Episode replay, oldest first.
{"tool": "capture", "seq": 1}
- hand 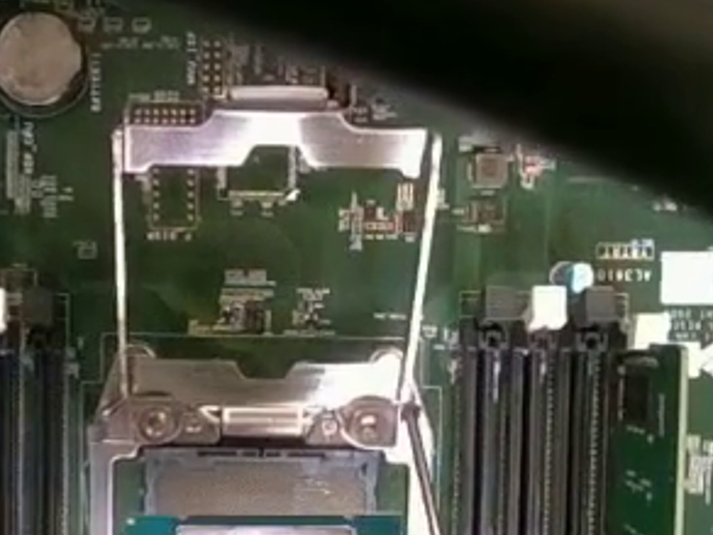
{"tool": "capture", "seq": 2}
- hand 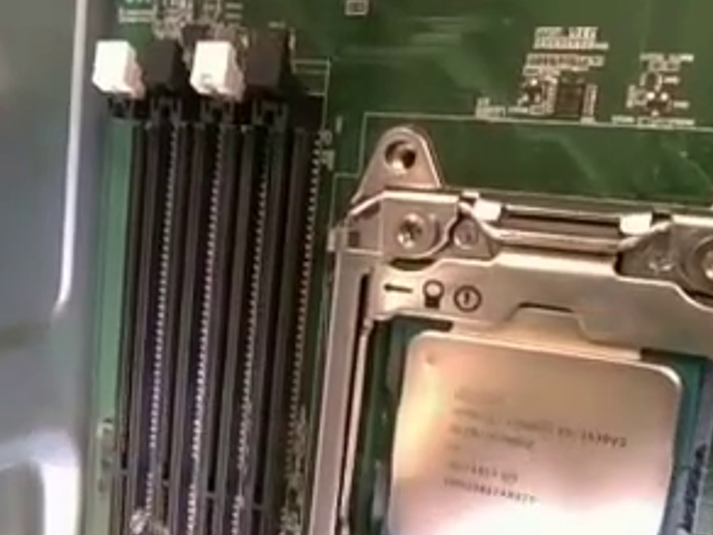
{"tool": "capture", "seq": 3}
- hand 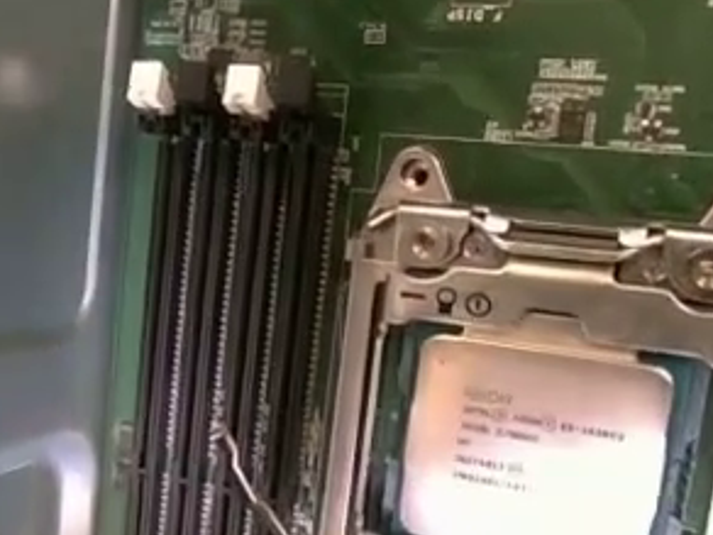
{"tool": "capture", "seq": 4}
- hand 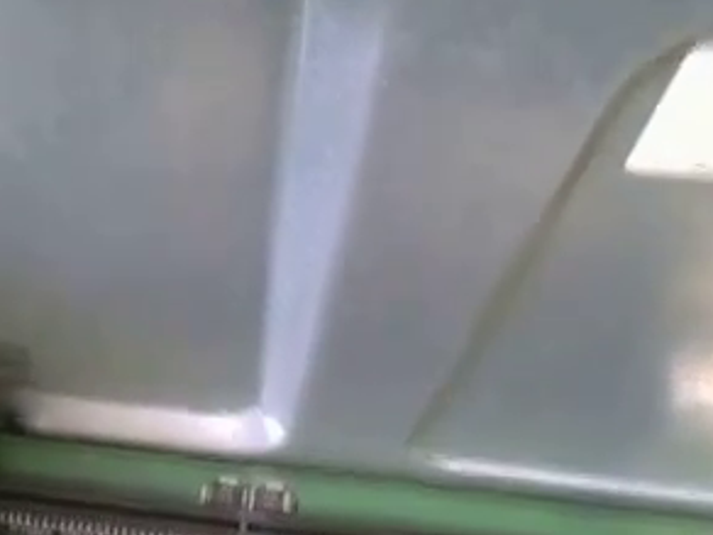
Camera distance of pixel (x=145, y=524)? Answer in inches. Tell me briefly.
I'd say 6.8 inches.

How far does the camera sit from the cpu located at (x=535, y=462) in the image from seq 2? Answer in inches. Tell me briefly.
6.2 inches.

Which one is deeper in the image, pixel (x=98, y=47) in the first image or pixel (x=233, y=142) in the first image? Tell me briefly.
Pixel (x=98, y=47) in the first image sits farther back.

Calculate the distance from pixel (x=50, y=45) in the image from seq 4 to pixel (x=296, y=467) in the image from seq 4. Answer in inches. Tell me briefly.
About 4.3 inches.

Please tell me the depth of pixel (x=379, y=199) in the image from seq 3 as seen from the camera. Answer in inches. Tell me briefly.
Pixel (x=379, y=199) in the image from seq 3 sits about 7.3 inches away.

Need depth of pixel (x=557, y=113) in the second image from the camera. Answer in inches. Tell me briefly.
Maybe 6.4 inches.

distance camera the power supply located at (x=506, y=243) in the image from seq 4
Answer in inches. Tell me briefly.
Around 4.4 inches.

